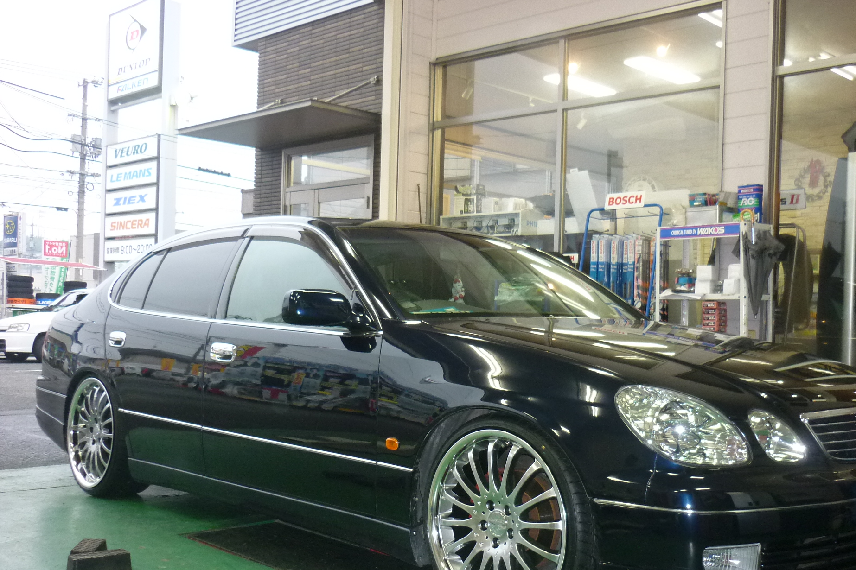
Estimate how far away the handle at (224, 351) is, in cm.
371.2
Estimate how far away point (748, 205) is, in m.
4.59
